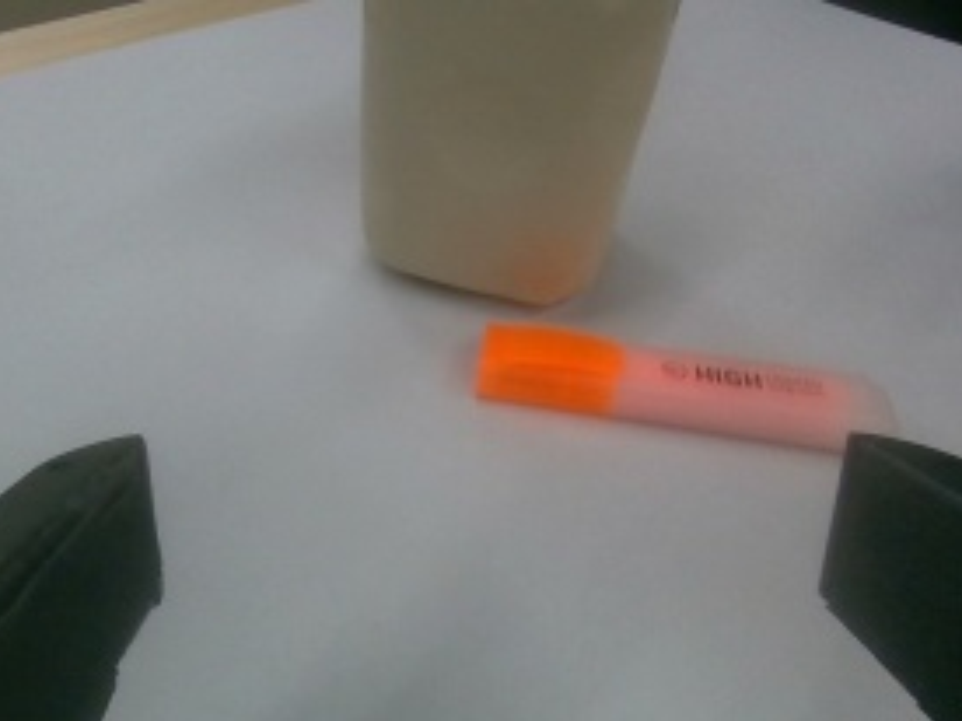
Give your best guess for how wide the orange highlighter is. Use millimetres. 21 mm.
What's the end-to-end length of the orange highlighter? Use millimetres. 121 mm.
Estimate depth: the cream pen cup at (512, 82). Use millimetres. 194 mm.
How far into the scene is the orange highlighter, counting from the camera? Use millimetres. 217 mm.
